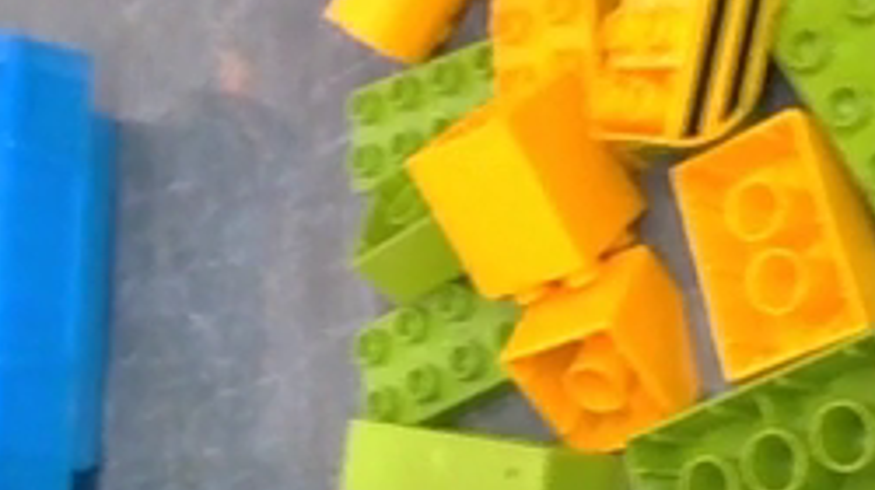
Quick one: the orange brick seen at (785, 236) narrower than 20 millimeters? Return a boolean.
False
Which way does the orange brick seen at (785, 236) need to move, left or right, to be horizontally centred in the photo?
Left
